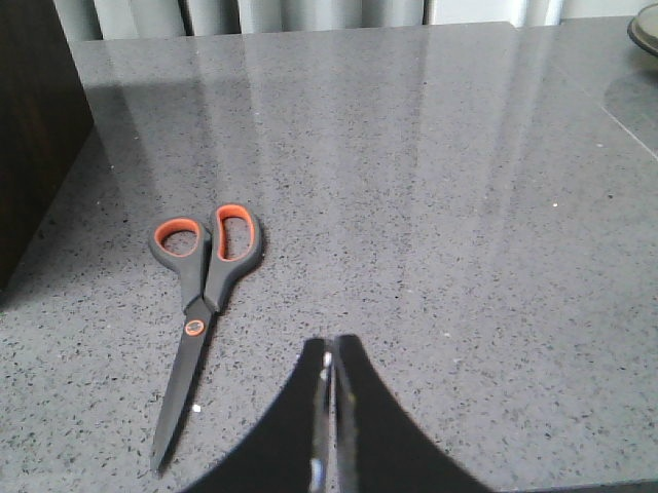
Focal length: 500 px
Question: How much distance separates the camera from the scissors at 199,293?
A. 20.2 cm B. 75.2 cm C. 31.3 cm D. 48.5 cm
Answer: C

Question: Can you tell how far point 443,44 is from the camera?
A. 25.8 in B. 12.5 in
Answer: A

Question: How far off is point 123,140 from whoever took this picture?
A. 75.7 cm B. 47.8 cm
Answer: B

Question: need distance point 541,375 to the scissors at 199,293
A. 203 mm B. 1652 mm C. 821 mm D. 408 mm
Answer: A

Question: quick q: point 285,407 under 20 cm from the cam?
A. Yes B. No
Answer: A

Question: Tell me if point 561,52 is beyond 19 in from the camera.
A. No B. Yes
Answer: B

